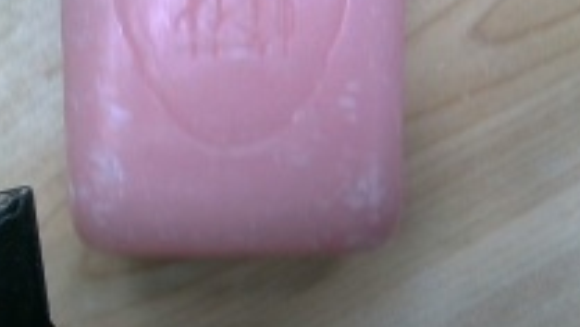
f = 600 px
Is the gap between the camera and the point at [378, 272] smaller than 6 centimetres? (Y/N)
N
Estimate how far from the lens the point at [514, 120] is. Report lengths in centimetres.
About 12.0 centimetres.
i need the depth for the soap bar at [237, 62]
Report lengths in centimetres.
It's about 8.7 centimetres away.
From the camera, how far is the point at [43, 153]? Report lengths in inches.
4.6 inches from the camera.
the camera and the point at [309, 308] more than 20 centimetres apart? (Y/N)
N
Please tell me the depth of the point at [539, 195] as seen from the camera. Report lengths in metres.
It's 0.121 metres away.
